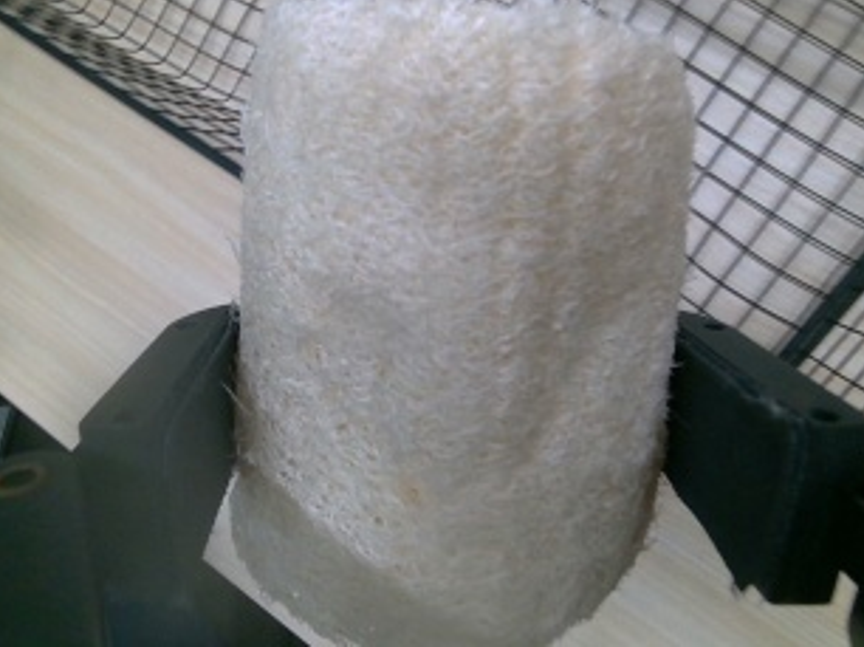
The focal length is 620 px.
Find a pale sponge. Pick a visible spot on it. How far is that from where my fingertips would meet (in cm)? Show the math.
Where the fingertips would meet: at (434, 343), depth ≈ 11.2 cm
Pale sponge: at (467, 131), depth ≈ 6.3 cm
Ahead = object depth − fingertip depth = 6.3 − 11.2 = -4.9 cm
Right of the fingertips ≈ 0.0 cm
Down from the fingertips ≈ -2.5 cm
Total distance = √(ahead² + right² + down²) = √((-4.9)² + 0.0² + (-2.5)²) = 5.5 cm
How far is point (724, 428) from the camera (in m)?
0.077
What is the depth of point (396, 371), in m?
0.071
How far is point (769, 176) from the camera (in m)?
0.206
